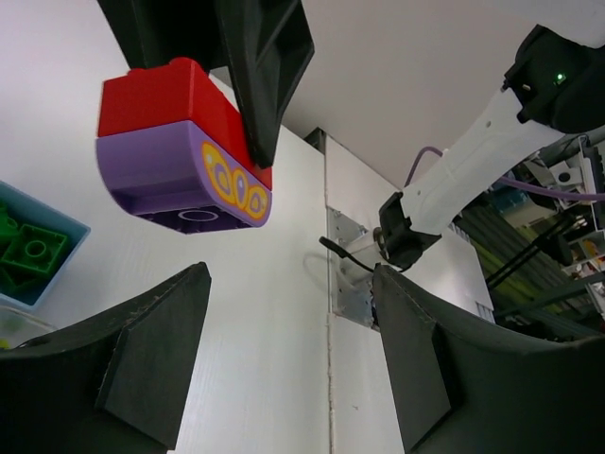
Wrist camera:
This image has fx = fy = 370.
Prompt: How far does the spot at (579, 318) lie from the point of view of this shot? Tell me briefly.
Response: The estimated depth of the spot at (579, 318) from the camera is 115.4 inches.

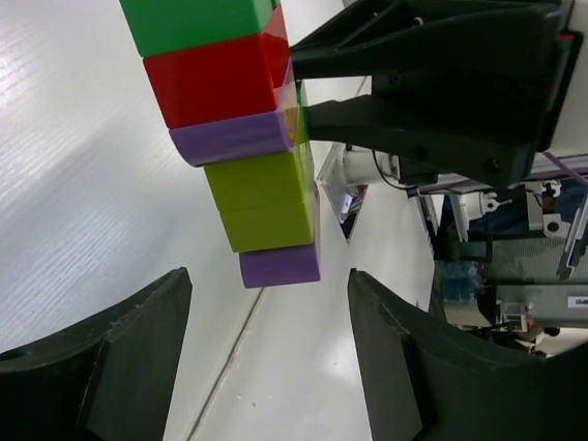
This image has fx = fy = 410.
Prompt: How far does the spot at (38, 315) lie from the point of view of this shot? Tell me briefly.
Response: The estimated depth of the spot at (38, 315) from the camera is 9.2 inches.

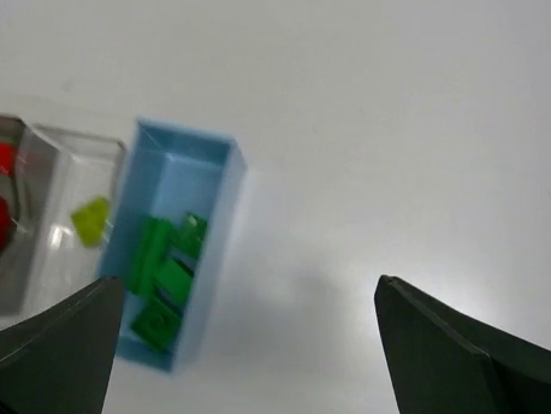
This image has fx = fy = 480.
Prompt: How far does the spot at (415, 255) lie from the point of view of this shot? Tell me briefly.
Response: The estimated depth of the spot at (415, 255) from the camera is 15.1 inches.

